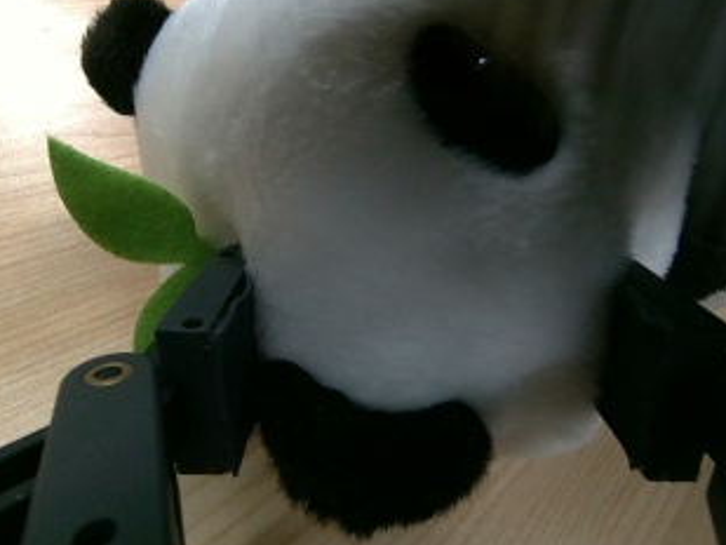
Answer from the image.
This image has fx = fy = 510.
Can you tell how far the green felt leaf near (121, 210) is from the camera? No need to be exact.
10 centimeters

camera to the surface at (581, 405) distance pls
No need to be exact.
9 centimeters

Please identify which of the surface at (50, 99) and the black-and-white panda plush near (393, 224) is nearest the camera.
the black-and-white panda plush near (393, 224)

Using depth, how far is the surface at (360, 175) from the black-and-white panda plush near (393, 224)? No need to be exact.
1 centimeter

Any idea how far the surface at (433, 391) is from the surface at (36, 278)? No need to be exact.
11 centimeters

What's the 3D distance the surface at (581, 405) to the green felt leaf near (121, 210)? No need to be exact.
9 centimeters

